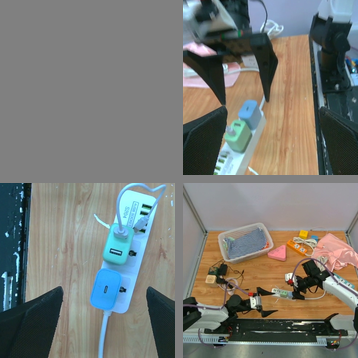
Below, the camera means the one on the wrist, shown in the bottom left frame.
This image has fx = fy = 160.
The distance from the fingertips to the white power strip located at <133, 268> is 70 mm.
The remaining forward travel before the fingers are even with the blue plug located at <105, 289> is 9 mm.
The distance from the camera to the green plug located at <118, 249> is 159 mm.
